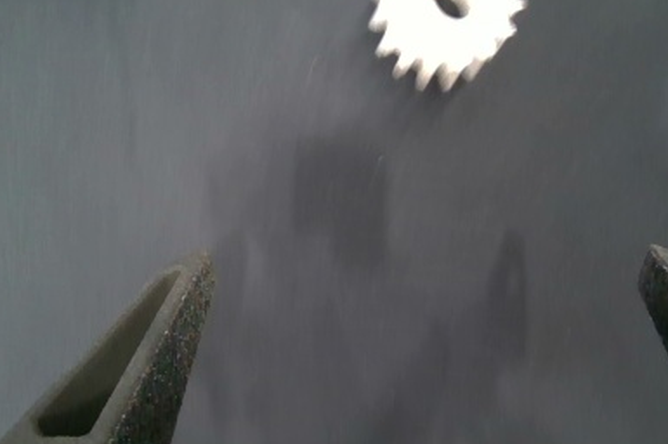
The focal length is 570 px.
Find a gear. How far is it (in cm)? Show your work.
Pixel: (446, 40)
Edge pixels: (384, 33), (512, 33)
Size in the image = 512 − 384 = 128 px
Real size ≈ 4.1 cm
Depth = focal length × real size ÷ size in the image = 570 × 4.1 ÷ 128 = 18.3 cm
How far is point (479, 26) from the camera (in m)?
0.174
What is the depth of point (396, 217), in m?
0.205
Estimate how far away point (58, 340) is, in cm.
20.3
